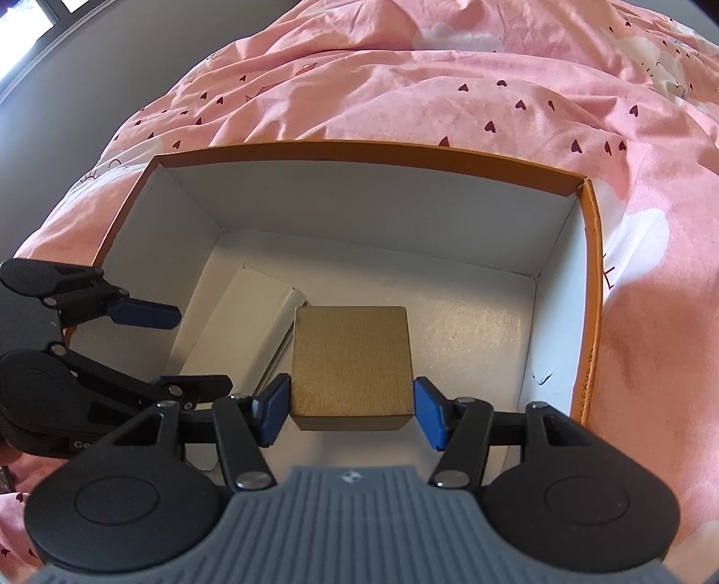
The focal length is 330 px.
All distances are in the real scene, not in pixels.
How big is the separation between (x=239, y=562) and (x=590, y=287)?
14.6cm

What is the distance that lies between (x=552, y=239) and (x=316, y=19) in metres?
0.530

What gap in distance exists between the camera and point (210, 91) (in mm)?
423

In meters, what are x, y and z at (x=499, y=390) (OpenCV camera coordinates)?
(0.099, 0.059, 0.209)

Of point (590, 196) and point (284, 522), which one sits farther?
point (590, 196)

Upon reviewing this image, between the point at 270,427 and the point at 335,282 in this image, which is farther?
the point at 335,282

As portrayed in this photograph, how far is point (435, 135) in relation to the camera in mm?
250

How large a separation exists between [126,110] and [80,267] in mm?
1317

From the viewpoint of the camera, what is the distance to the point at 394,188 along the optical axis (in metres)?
0.190

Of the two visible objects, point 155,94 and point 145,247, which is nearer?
point 145,247

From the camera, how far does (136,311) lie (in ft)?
0.611

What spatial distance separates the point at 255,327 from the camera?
9.62 inches

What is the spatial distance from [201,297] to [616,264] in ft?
1.147

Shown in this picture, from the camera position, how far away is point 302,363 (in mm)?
146

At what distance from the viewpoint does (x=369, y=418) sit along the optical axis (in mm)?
135

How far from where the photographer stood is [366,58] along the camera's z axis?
0.368m

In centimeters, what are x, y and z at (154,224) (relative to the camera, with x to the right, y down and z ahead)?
(-16.4, -6.5, 23.9)

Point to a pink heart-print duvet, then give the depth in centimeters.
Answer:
[450, 90], 26.5 centimeters
